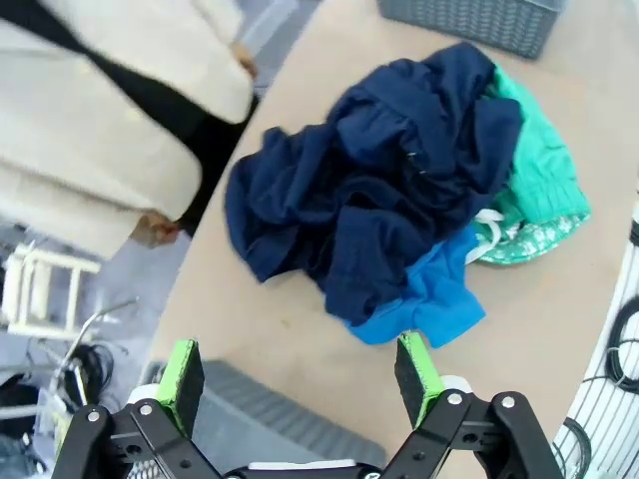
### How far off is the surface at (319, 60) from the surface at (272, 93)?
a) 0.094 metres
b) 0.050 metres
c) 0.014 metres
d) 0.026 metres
a

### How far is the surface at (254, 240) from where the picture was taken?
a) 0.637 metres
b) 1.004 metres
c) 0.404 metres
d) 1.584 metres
c

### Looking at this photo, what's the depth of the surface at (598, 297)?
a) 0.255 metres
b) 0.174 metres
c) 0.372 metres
c

